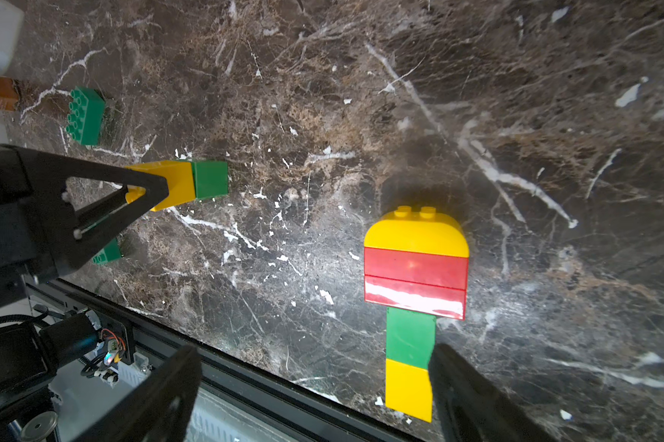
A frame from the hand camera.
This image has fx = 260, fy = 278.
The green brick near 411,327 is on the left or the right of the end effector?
Right
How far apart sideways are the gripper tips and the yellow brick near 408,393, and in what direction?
Right: 66 millimeters
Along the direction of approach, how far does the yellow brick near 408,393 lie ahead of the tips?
Around 48 millimeters
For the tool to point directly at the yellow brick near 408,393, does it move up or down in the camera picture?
Down
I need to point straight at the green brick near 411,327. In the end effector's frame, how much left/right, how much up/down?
Right: 64 millimeters, down: 55 millimeters
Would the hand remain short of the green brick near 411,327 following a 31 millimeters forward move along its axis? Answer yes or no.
Yes
